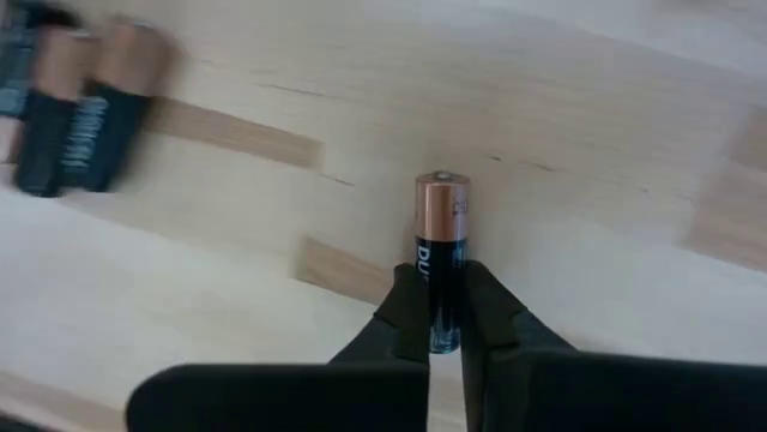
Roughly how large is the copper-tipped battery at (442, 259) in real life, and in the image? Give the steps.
Actual span ~ 4.4 cm
Edge pixels: (442, 171), (442, 353)
Apparent span = 353 - 171 = 182 px
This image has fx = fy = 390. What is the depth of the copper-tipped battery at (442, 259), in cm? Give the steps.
Depth = focal length * actual span / apparent span = 390 * 4.4 / 182 = 9.4 cm
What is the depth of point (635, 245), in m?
0.104
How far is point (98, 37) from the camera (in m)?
0.101
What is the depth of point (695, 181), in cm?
9.8
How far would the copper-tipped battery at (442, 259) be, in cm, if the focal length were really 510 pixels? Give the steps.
Depth = focal length * actual span / apparent span = 510 * 4.4 / 182 = 12.3 cm
